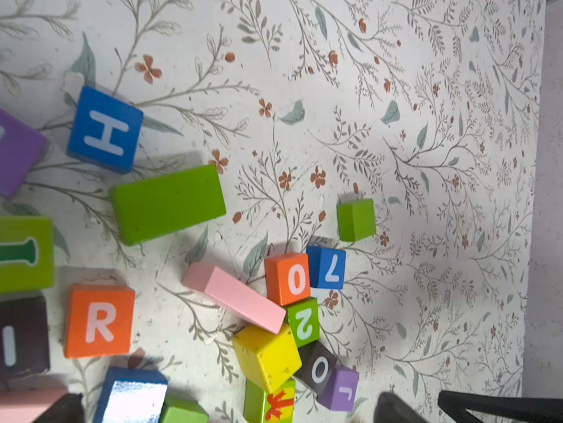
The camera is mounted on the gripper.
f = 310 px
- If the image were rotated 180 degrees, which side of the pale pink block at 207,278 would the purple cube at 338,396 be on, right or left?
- Left
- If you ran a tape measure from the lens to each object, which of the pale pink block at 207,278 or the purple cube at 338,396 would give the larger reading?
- The purple cube
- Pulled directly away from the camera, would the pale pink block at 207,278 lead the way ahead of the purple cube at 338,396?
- No
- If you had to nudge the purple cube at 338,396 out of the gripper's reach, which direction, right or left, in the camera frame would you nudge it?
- Right
